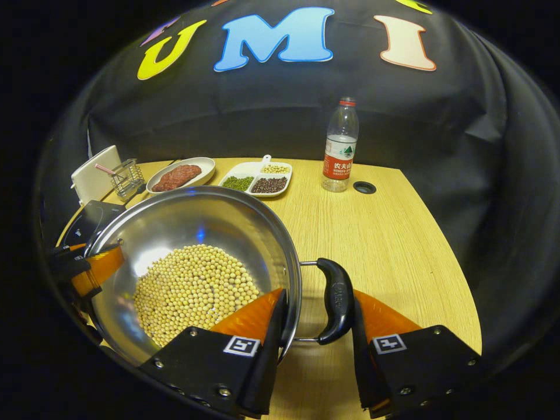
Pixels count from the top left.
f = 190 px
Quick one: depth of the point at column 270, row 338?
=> about 7.4 cm
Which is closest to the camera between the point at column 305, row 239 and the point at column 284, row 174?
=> the point at column 305, row 239
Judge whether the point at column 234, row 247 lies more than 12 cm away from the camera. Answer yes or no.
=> yes
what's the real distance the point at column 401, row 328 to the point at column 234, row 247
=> about 19.8 cm
